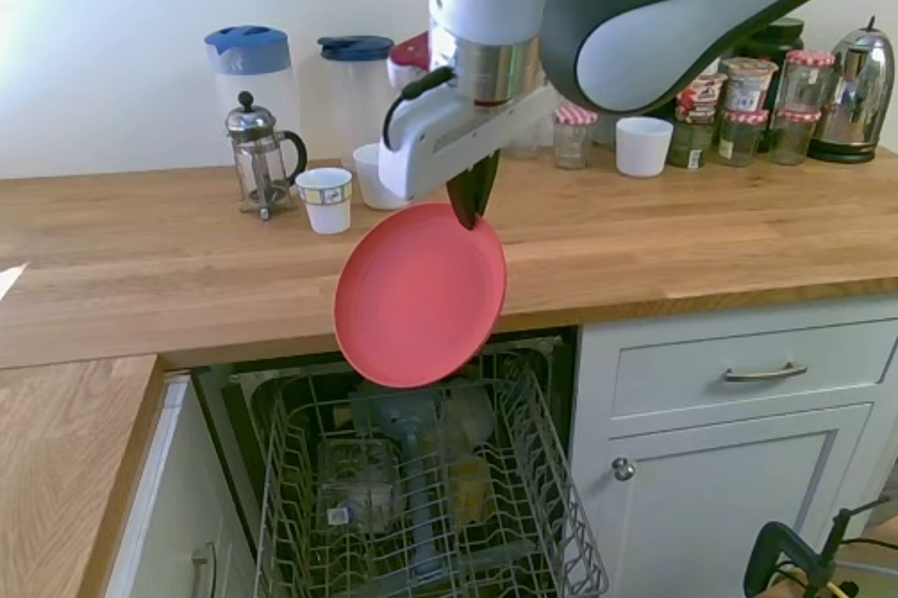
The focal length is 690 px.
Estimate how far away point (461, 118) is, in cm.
55.1
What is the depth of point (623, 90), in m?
0.421
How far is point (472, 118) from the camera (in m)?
0.566
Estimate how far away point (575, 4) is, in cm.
39.7
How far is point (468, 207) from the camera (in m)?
0.666
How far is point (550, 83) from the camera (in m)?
0.442
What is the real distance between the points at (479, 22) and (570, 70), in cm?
10.6
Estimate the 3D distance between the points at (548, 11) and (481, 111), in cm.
15.1
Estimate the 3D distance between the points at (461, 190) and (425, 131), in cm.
11.6
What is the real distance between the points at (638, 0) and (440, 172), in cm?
23.3
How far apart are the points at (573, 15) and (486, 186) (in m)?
0.272
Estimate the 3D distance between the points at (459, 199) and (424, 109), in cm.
13.2
